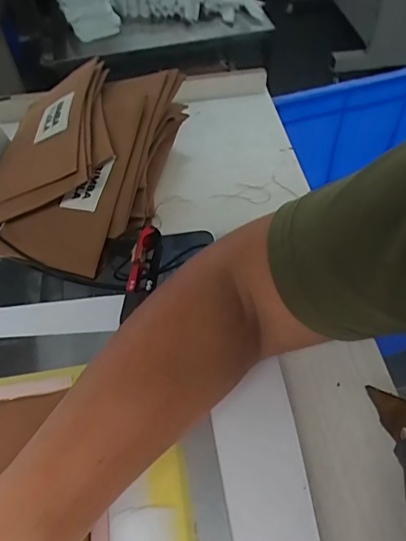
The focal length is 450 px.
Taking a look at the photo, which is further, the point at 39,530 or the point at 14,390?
the point at 14,390

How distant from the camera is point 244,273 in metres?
0.266

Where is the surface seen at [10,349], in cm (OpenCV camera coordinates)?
(-15.3, 6.3, 35.5)

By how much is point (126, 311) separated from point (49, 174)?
153 mm

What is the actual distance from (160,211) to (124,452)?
29.5 centimetres

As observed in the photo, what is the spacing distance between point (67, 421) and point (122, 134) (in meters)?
0.286

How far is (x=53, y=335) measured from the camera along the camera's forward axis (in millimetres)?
358

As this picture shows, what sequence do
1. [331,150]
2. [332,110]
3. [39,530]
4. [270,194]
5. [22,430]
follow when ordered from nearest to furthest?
[39,530] < [22,430] < [270,194] < [332,110] < [331,150]

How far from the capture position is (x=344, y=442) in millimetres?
316

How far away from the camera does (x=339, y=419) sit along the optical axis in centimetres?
32.8

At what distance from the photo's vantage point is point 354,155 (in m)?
0.791

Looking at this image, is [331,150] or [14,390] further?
[331,150]

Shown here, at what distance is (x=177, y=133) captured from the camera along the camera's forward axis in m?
0.532

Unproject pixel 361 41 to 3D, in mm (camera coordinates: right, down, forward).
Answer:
(735, -1063, 2132)

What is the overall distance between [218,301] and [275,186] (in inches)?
9.86

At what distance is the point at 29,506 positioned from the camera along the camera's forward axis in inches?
8.19

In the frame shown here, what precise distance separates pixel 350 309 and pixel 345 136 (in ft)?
1.902

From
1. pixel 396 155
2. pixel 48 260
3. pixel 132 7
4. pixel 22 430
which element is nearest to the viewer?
pixel 396 155

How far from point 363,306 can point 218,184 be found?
289 millimetres

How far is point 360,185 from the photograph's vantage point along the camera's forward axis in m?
0.230

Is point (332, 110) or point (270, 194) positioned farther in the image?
point (332, 110)

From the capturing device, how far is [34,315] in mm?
370

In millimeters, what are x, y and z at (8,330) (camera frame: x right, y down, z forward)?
(-157, 48, 362)
